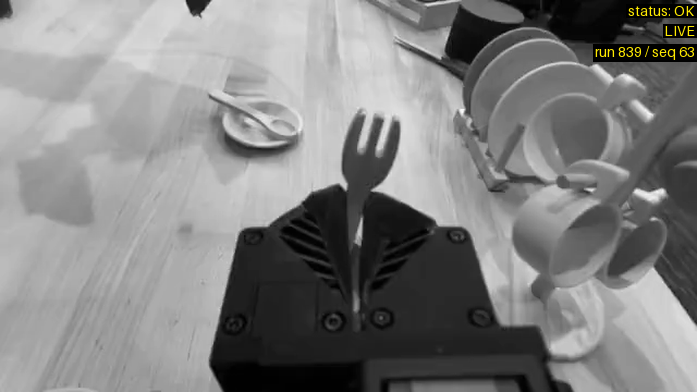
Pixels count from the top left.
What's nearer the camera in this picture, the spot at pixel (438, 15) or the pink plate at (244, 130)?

pink plate at (244, 130)

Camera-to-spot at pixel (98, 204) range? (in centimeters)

31

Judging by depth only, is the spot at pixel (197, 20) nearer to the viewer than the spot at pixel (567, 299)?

no

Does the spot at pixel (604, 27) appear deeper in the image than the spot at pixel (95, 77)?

yes

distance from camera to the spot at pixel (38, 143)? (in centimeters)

36

